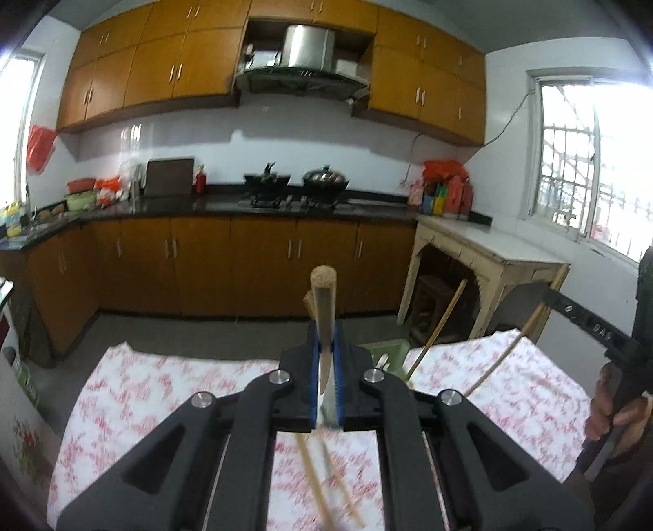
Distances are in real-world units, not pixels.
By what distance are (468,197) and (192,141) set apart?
233.3 cm

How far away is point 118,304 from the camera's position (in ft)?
4.434

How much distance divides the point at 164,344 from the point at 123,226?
30.72 inches

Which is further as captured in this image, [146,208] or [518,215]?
[518,215]

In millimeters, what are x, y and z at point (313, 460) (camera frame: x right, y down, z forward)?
(-19, 303, 307)

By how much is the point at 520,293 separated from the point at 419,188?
4.074ft

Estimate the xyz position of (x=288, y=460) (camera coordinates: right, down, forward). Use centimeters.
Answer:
(-5.7, 30.1, 30.2)

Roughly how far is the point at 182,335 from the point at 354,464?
145.8 centimetres

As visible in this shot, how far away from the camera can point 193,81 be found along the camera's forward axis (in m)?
1.111

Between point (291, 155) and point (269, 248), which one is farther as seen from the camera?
point (291, 155)

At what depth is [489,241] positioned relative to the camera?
1.134 meters

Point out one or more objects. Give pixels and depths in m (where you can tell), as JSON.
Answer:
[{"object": "light green plastic bin", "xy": [389, 351], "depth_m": 0.392}, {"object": "round pale wooden handle", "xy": [323, 302]}]

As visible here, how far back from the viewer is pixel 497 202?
1.666 metres

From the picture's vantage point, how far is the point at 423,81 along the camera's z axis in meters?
1.402

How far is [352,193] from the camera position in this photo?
201.7cm

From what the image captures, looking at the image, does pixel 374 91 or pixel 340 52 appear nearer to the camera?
pixel 374 91

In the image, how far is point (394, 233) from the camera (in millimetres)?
1607

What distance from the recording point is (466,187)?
1.834m
